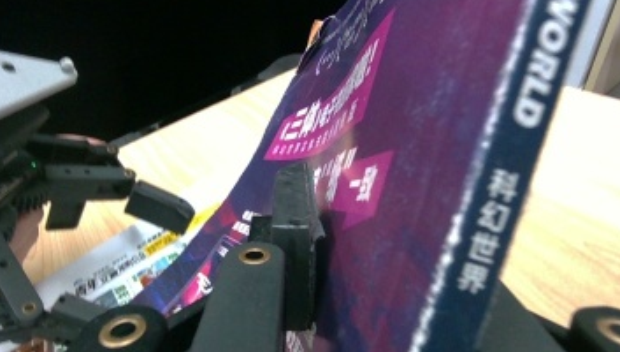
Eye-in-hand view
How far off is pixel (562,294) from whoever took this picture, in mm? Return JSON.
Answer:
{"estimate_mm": 215}
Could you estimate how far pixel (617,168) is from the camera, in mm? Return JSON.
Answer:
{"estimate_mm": 288}
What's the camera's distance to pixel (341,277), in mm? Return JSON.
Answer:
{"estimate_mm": 74}
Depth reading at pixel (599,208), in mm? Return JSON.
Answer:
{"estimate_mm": 259}
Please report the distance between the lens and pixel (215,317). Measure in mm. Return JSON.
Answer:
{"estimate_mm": 56}
